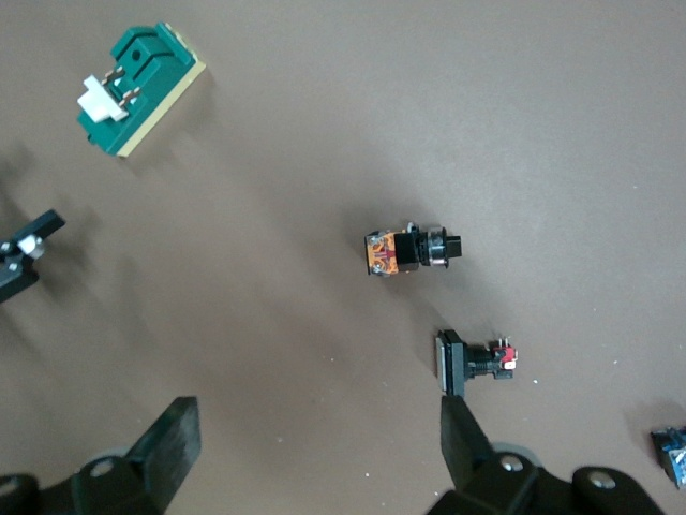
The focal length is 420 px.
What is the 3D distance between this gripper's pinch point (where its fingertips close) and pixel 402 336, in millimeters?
224

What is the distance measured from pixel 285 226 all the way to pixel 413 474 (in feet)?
0.875

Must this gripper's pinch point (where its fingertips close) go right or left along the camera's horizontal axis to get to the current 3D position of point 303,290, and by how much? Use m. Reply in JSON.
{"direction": "left", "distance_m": 0.028}

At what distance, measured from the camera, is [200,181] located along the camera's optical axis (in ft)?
1.292

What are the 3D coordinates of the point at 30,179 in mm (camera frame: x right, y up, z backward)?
(-328, 83, -428)

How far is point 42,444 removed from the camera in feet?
1.568

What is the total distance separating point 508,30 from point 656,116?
132 mm

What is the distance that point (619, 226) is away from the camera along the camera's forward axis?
1.092ft

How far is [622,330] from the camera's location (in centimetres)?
34.4

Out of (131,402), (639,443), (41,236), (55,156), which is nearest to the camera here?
(639,443)

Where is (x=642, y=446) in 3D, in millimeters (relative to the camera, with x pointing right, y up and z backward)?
(256, -162, -354)

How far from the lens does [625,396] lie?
1.151 feet

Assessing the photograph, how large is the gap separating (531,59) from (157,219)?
1.193ft

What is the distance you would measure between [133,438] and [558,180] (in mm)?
498

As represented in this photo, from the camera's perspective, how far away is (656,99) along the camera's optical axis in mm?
315

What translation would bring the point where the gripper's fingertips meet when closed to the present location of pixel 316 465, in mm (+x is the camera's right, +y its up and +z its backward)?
(-18, -147, -251)

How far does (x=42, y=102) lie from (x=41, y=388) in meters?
0.312

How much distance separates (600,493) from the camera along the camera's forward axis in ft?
0.299

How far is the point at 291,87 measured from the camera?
36.5cm

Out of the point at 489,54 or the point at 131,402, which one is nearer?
the point at 489,54

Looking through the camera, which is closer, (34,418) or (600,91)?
(600,91)

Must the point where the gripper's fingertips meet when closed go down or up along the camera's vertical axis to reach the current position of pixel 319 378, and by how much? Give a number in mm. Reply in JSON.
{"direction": "down", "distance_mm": 55}

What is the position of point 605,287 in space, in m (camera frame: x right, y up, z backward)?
(0.215, -0.023, -0.341)

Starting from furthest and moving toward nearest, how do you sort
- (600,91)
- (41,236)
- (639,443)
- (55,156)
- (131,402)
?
(131,402)
(55,156)
(41,236)
(639,443)
(600,91)

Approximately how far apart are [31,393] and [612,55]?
662 mm

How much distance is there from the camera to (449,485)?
392 mm

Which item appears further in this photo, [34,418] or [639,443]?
[34,418]
